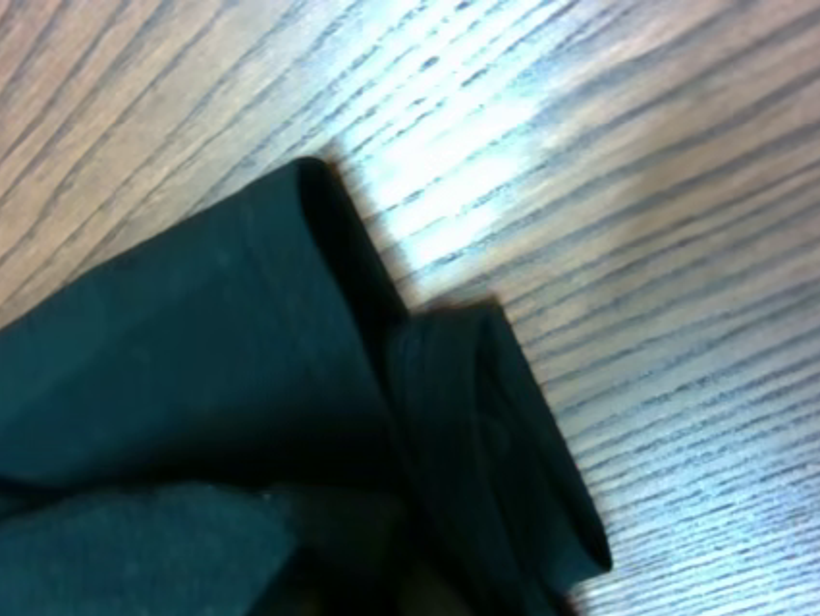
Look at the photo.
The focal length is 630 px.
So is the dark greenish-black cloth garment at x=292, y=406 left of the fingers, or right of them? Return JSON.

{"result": "left"}

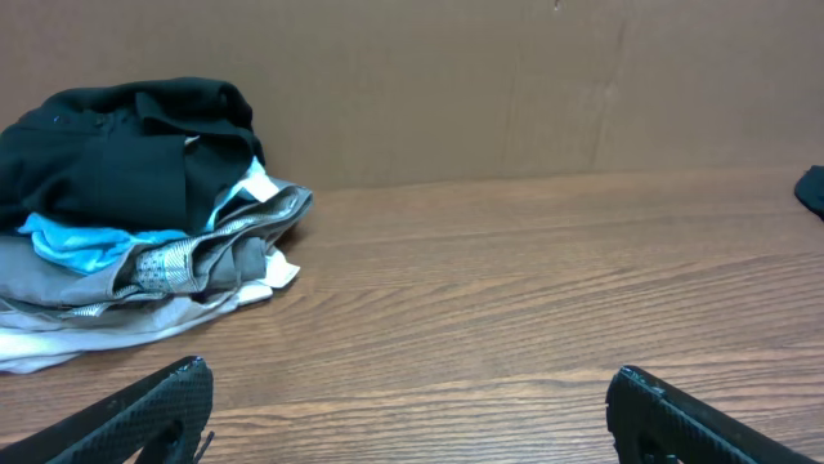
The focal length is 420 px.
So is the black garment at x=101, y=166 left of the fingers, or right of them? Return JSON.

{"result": "left"}

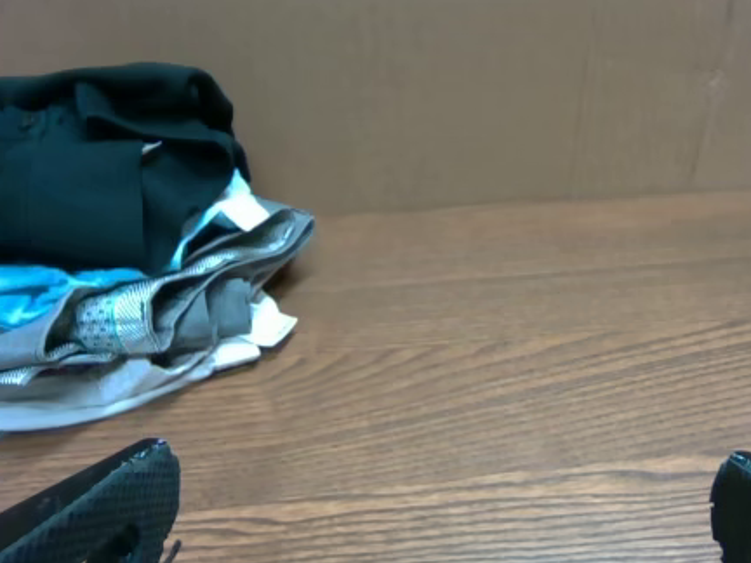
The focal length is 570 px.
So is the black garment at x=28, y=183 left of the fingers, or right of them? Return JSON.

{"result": "left"}

